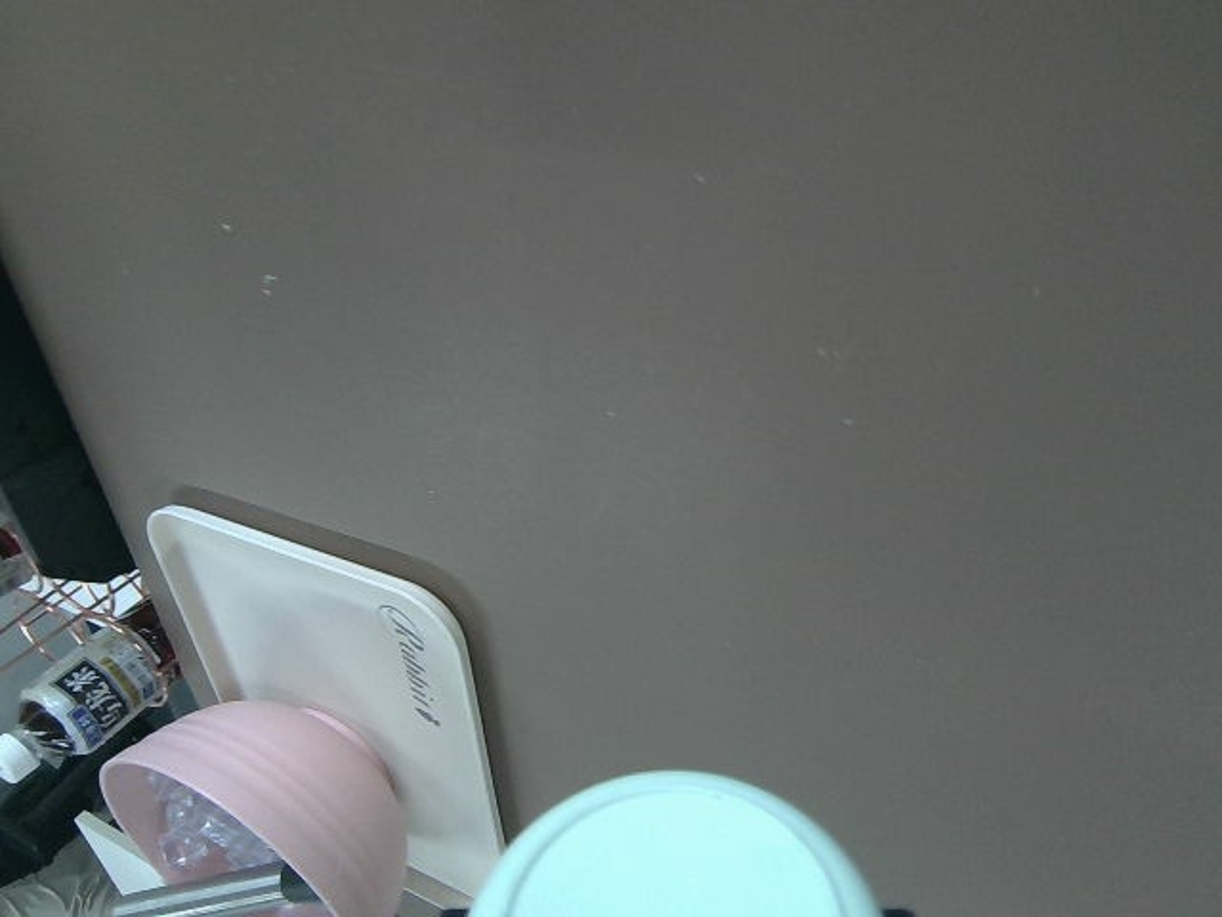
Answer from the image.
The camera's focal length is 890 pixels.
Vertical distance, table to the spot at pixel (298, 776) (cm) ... 5.8
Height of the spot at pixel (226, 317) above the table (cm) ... 0.0
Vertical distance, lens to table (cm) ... 24.8
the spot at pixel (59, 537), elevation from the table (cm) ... 3.1
